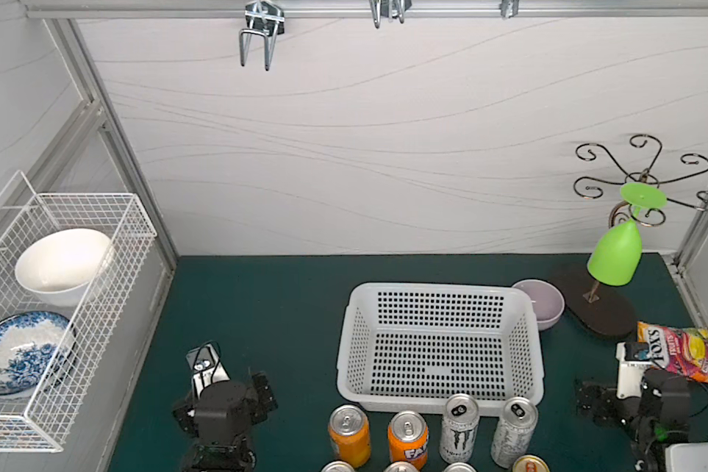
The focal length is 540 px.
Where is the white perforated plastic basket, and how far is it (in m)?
(396, 336), 1.102 m
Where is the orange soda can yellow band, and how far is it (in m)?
(351, 432), 0.845 m
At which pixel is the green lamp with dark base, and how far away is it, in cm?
(607, 309), 114.0 cm
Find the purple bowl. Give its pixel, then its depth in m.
(548, 300), 1.121 m
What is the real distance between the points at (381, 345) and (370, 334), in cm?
3.0
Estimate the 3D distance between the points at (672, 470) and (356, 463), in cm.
48.1
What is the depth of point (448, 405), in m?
0.84
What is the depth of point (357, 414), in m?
0.86
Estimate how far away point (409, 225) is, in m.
1.22
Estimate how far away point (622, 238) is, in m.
0.94
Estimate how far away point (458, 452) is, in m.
0.89
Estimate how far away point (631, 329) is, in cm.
110.8
